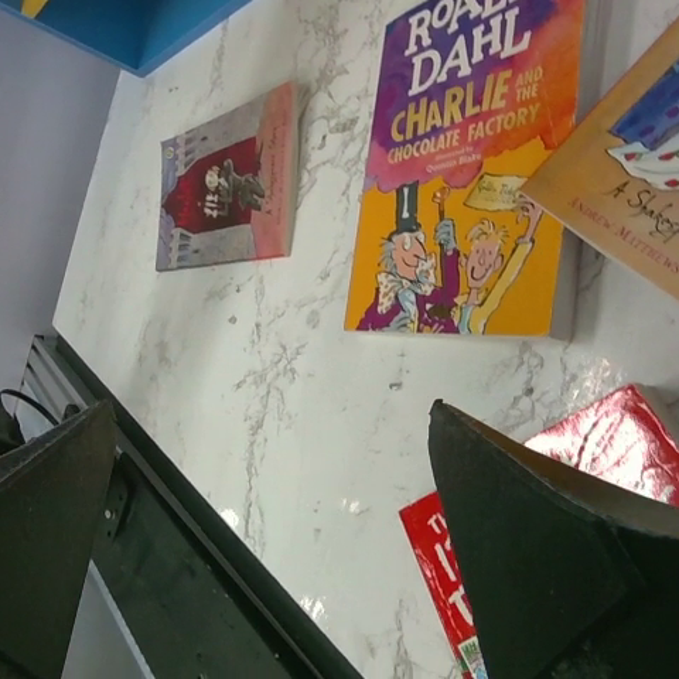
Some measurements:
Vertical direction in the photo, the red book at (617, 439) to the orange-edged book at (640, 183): up.
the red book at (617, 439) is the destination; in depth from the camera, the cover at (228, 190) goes closer
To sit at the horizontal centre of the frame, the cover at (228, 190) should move right.
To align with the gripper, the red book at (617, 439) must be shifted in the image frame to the left.
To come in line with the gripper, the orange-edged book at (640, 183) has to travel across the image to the left.
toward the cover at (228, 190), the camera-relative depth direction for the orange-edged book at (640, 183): farther
